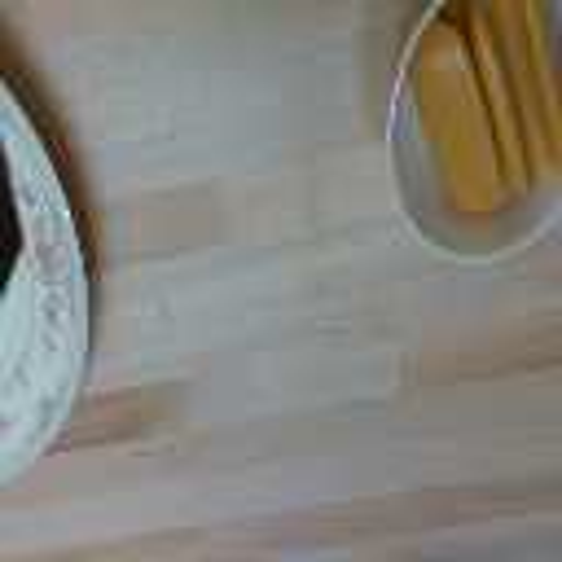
<question>Along the viewing direction, how far away is the small white bowl at (410, 138)?</question>
<answer>12.7 in or so.</answer>
<question>Along the viewing direction, how far away is the floral plate at (50, 331)?</question>
<answer>14.0 in or so.</answer>
<question>Along the viewing direction, how far away is the spot at (248, 68)?</question>
<answer>12.5 in or so.</answer>
<question>Along the viewing direction, how far away is the spot at (142, 327)?</question>
<answer>14.9 in or so.</answer>
<question>Along the viewing direction, how far away is the spot at (107, 322)?</question>
<answer>14.8 in or so.</answer>
<question>Along the viewing direction, how far away is the spot at (142, 133)?</question>
<answer>13.0 in or so.</answer>
